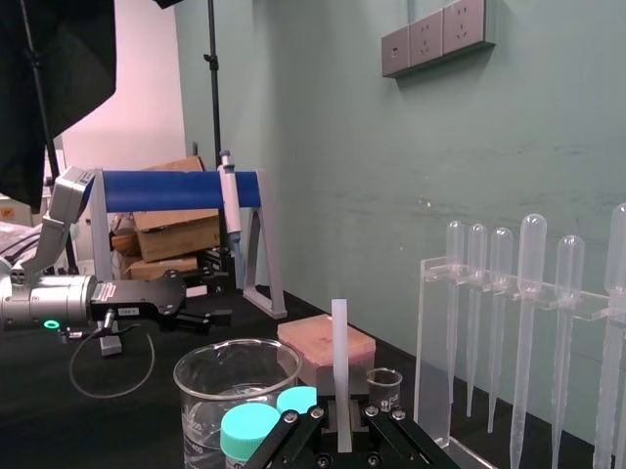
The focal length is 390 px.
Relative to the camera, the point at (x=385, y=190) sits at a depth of 0.96 m.
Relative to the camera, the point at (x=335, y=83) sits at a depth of 1.10 m.
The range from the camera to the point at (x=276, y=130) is 1.43 m.
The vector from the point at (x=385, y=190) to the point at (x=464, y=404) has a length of 0.61 m.
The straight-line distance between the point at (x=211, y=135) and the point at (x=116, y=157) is 0.71 m.
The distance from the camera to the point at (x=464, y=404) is 0.44 m.
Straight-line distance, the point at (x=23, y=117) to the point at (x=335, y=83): 0.90 m.
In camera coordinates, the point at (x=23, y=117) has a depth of 1.10 m.
